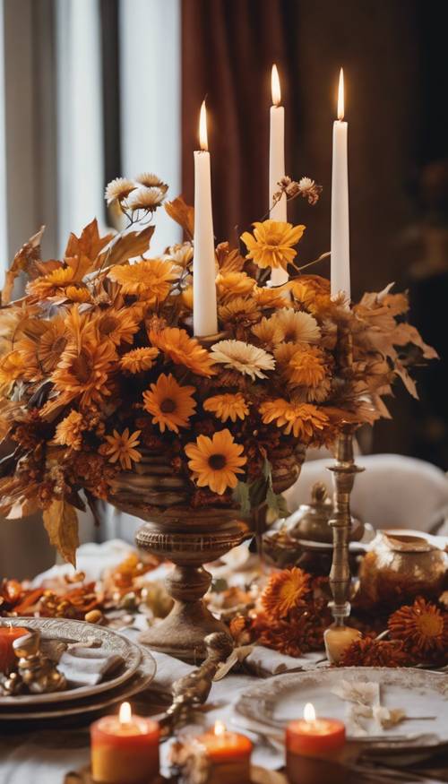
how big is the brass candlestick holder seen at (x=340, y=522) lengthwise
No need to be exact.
0.4 meters
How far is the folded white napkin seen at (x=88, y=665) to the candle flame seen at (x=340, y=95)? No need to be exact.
0.7 meters
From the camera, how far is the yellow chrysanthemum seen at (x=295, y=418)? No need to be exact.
1.6 meters
